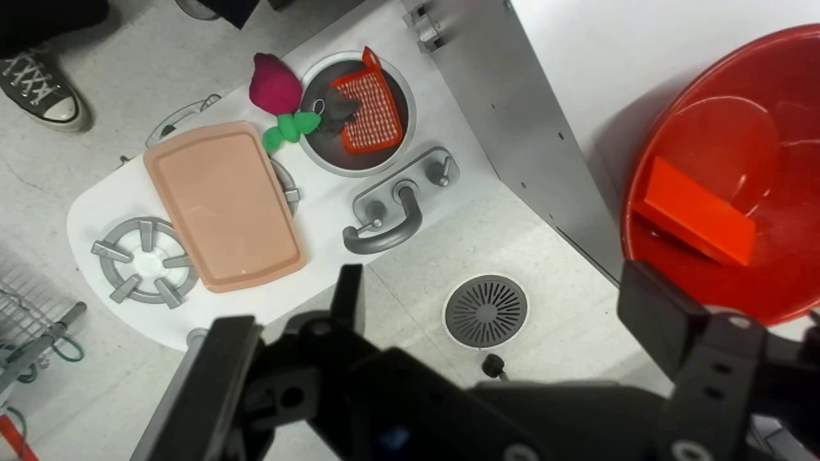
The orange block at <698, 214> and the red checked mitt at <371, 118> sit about 461 millimeters from each other.
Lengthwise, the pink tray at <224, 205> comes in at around 225 millimeters.
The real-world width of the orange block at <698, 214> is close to 33 millimeters.
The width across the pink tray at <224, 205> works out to 149 millimeters.
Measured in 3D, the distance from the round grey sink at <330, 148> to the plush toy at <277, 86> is 113 millimeters.
